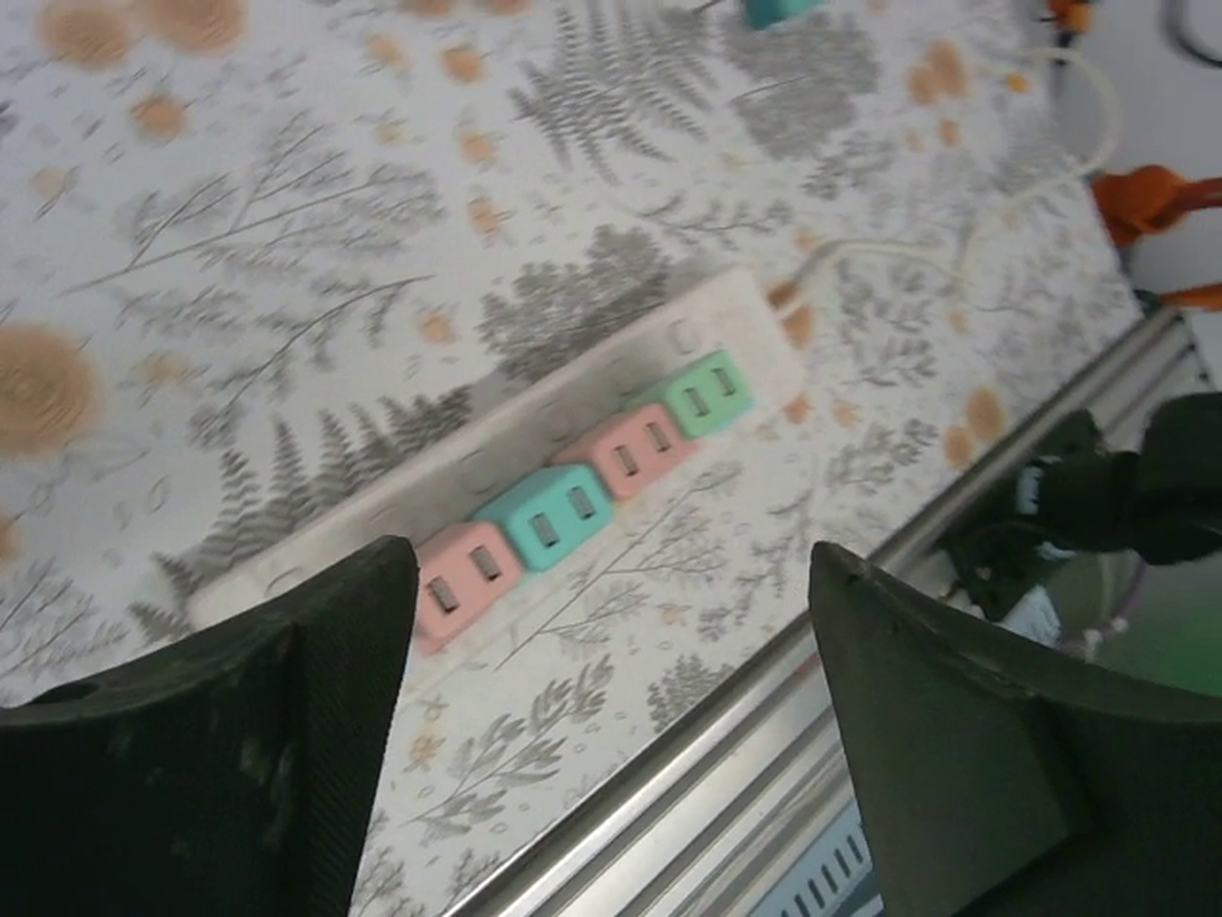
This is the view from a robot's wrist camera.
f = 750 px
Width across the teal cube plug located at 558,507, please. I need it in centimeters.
4.0 cm
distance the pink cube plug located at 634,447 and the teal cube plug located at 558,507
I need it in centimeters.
4.0 cm
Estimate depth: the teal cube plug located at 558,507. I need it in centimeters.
26.7 cm
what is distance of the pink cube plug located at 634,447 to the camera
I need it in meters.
0.286 m
